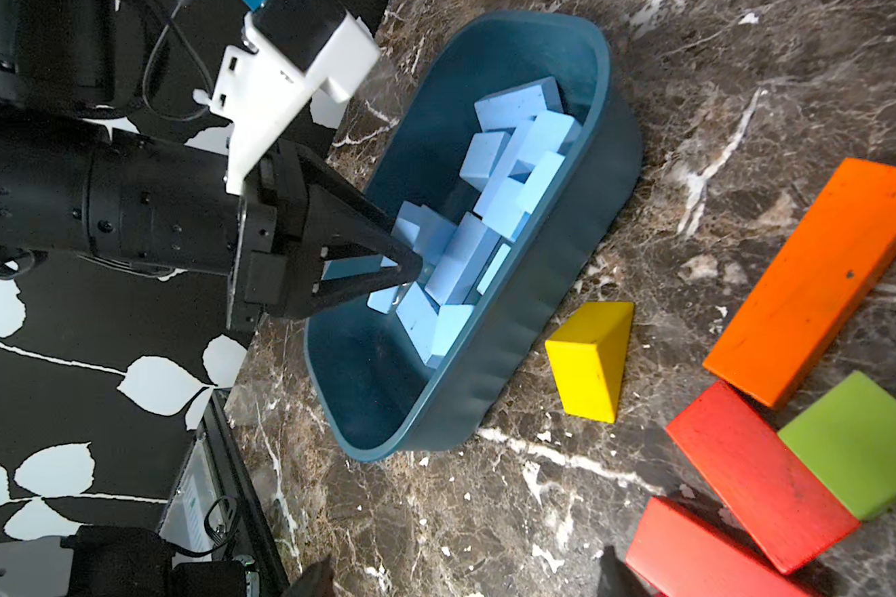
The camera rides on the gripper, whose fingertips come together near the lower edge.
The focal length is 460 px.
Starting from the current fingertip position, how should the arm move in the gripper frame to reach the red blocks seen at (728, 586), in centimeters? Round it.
10 right, 6 down, 4 forward
